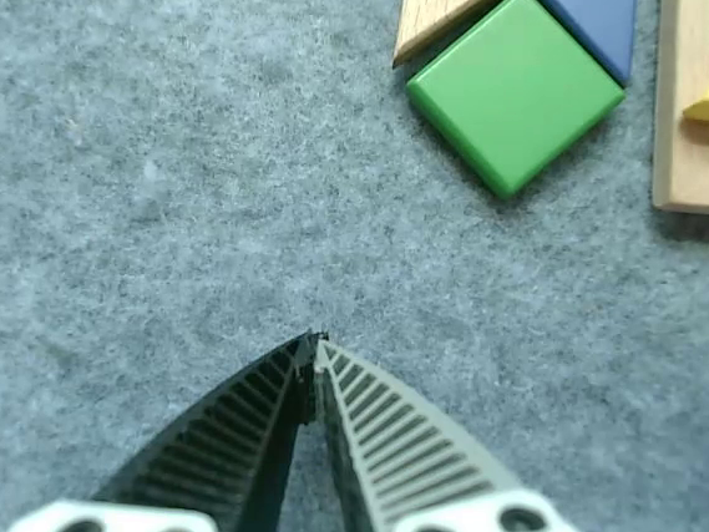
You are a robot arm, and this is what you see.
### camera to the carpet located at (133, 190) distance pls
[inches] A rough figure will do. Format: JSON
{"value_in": 5}

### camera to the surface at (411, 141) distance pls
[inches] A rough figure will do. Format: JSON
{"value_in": 5}

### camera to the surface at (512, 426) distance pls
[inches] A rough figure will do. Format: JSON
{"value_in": 5}

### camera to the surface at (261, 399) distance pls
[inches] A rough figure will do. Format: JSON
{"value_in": 4}

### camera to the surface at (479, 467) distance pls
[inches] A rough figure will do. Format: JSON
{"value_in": 3}

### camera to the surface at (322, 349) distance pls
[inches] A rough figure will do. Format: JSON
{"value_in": 5}

